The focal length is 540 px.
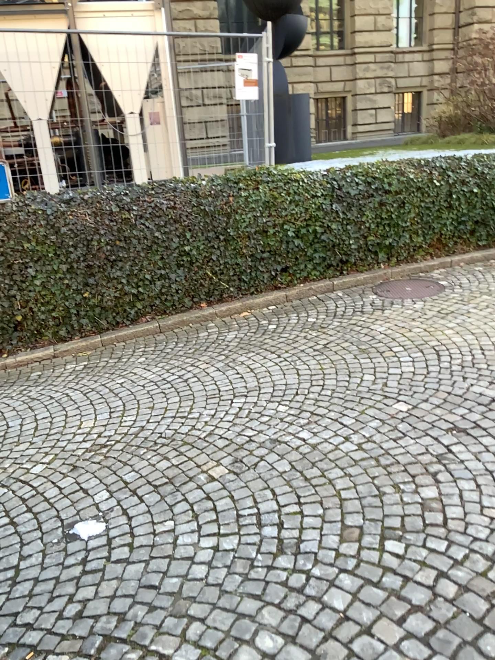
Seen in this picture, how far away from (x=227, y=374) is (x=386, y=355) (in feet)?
4.36

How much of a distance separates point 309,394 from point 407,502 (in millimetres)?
1422

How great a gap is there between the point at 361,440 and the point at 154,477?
1244 mm

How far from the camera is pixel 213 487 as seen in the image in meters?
3.00

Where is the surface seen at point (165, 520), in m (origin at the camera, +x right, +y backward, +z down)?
(-0.41, -2.76, 1.00)

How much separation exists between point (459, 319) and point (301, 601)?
3524mm

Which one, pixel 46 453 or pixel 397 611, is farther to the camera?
pixel 46 453

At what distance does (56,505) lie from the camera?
9.96 ft

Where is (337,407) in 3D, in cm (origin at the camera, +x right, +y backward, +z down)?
(63, -374, 58)

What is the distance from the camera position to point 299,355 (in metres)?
4.69

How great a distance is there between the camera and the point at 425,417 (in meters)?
3.45

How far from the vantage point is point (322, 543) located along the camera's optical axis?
2.42 metres

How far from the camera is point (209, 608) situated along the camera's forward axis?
2145 millimetres

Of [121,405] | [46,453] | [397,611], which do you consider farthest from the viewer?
[121,405]

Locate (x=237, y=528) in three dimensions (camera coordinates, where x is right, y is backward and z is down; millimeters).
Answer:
(-44, -2613, 988)

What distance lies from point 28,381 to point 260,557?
331cm

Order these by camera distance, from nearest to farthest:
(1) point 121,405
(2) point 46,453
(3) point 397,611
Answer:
(3) point 397,611, (2) point 46,453, (1) point 121,405

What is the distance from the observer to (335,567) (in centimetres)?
227

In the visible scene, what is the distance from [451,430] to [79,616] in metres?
2.24

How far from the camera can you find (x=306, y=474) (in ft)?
9.84

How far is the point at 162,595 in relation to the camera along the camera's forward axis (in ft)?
7.38
